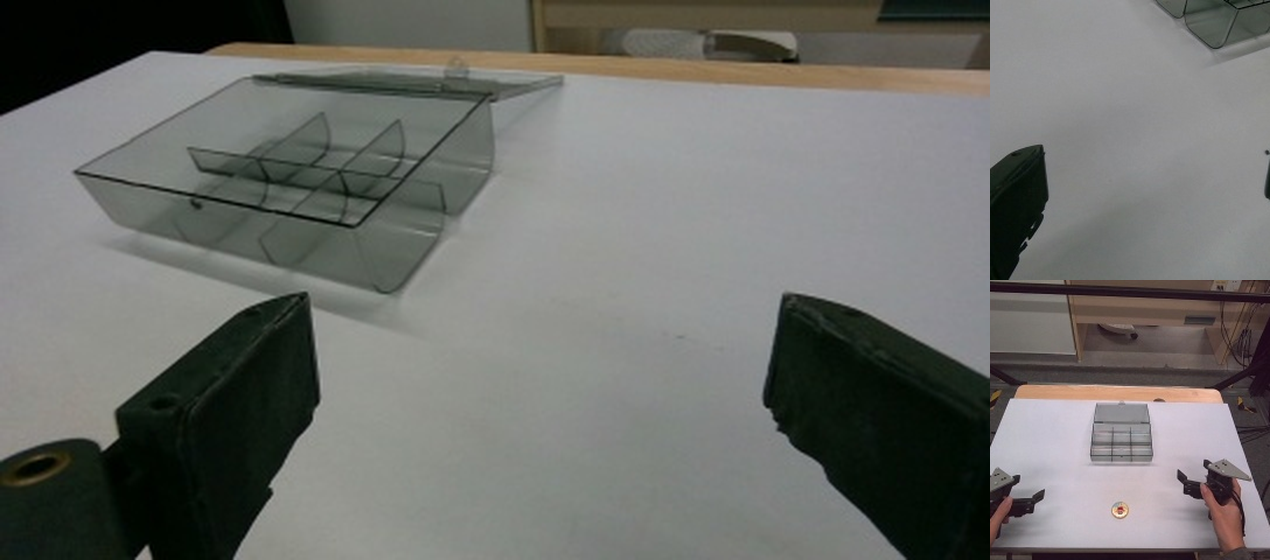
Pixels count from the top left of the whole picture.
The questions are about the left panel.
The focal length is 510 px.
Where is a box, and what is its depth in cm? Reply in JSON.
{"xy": [291, 185], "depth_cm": 29.8}
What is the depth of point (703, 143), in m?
0.296
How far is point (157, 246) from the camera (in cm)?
28.0
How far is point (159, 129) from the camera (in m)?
0.290
